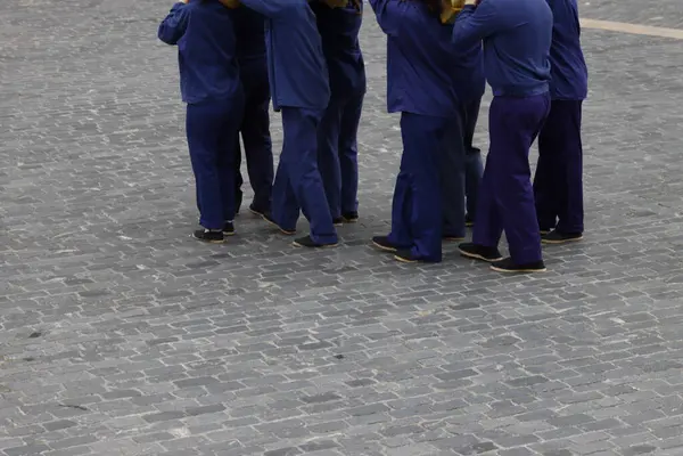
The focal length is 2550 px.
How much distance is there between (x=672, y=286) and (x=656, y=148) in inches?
205

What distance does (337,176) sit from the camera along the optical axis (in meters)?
16.6

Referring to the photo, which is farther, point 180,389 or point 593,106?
point 593,106

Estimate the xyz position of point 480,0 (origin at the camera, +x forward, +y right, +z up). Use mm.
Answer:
(14292, 780, 1270)

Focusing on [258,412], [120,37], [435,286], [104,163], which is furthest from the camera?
[120,37]

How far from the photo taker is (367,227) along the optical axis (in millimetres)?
16685

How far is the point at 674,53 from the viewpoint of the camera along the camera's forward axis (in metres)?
25.7

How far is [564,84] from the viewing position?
1557 cm

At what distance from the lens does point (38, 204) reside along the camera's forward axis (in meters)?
17.6

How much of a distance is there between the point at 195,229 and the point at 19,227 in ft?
3.80

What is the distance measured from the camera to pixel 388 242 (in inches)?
619

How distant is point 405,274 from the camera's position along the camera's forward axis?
14993 millimetres

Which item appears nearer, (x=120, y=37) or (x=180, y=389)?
(x=180, y=389)

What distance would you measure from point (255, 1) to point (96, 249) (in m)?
1.94

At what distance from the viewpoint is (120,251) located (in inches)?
625

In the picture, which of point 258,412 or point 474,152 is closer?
point 258,412

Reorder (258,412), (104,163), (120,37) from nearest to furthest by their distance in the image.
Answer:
(258,412) → (104,163) → (120,37)

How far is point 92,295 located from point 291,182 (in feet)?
6.70

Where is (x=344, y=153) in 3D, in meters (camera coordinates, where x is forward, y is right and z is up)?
(16.84, 0.02, 0.49)

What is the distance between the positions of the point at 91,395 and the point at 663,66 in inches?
532

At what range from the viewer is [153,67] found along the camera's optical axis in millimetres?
25966

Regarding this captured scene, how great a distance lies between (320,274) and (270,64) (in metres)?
1.42

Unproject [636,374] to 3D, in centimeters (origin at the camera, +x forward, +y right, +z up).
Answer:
(1223, 141, -70)
